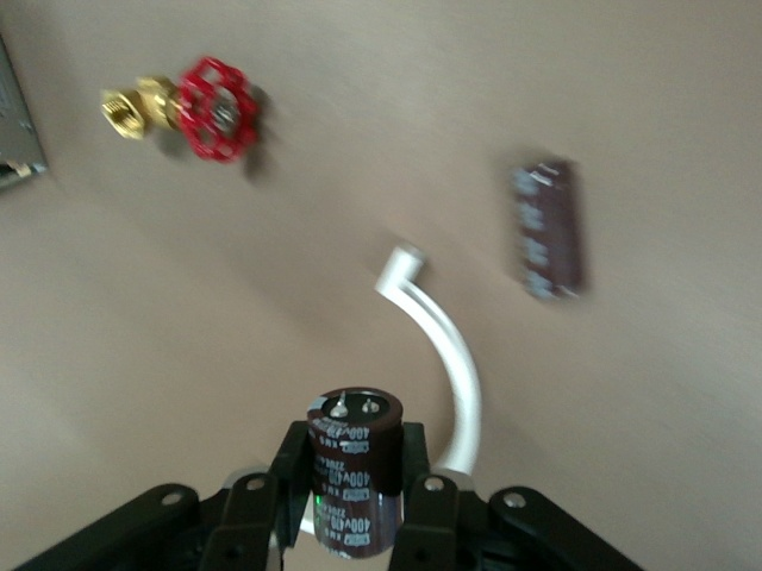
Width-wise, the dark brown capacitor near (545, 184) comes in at 25 mm.
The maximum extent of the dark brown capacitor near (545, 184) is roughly 63 mm.
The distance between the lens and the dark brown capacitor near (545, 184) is 210 mm.
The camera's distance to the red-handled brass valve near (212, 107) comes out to 226 mm.
